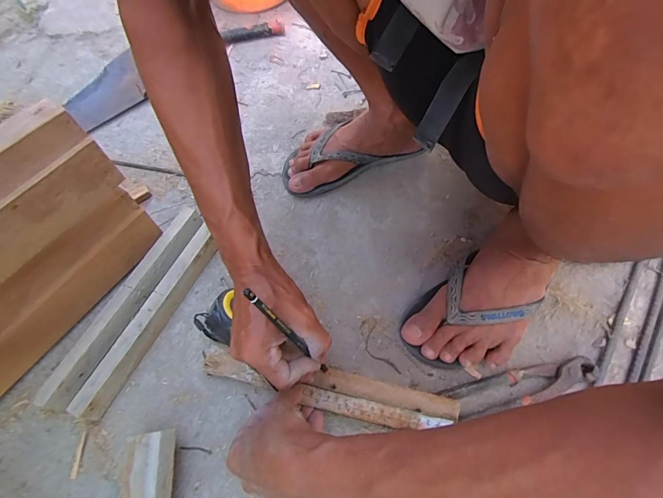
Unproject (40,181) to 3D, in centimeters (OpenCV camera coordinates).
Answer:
(-28.6, -6.7, 34.7)

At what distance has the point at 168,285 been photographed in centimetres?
46.4

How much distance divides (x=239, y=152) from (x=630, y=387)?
0.34 metres

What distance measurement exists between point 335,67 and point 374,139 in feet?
0.95

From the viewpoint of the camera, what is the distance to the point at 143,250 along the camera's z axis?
51.0cm

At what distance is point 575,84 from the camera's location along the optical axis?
10.0 centimetres

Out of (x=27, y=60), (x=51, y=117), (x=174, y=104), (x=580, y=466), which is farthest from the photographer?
(x=27, y=60)

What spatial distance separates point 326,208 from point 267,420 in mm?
327

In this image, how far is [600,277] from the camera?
1.561ft

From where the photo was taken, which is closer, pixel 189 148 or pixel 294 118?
pixel 189 148

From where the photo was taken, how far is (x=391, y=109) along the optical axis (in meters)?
0.49

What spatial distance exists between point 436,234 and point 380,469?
1.189 ft

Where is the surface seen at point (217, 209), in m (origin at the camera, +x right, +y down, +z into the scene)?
(-0.109, -0.038, 0.339)

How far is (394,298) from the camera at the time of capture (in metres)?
0.48

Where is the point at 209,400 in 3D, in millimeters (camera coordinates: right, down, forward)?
(-148, 183, 427)

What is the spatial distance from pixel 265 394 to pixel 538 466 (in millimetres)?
323

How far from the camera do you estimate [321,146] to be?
22.12 inches

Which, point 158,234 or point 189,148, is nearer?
point 189,148

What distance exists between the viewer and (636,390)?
0.18 m

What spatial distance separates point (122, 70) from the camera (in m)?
0.69

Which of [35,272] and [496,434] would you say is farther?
[35,272]

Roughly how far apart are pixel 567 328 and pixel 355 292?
0.894ft

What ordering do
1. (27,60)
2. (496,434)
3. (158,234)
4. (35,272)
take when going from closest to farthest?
(496,434), (35,272), (158,234), (27,60)
